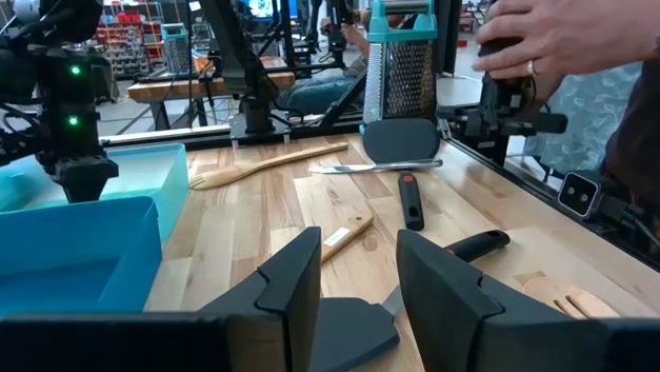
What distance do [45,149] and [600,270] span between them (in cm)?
61.1

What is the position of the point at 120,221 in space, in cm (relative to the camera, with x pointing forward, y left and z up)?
(38.0, 23.4, -4.0)

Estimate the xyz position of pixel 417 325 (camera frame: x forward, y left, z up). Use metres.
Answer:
(0.088, -0.023, -0.036)

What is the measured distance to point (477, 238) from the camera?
358mm

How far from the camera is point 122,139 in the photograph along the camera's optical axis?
78.9cm

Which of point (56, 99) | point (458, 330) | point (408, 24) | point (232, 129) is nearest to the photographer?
point (458, 330)

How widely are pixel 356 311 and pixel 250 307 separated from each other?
250 millimetres

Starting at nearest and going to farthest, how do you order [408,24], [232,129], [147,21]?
[408,24] < [232,129] < [147,21]

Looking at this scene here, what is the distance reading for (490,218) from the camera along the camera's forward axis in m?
0.426

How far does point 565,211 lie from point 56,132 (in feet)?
2.020

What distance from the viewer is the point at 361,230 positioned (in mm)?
409

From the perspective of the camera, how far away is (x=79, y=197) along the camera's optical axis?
1.295ft

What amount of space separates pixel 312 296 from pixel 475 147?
0.645 metres

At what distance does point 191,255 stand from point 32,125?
228mm

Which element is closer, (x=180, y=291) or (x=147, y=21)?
(x=180, y=291)

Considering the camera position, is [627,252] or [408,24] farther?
[408,24]

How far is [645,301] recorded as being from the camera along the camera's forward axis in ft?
0.958

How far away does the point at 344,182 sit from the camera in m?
0.542

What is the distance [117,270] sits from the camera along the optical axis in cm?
27.4

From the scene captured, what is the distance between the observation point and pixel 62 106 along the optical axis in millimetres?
385

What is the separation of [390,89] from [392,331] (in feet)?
1.560

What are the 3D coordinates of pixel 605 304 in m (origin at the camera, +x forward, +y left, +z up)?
(0.284, -0.235, -0.100)

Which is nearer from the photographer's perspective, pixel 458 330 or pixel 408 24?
pixel 458 330
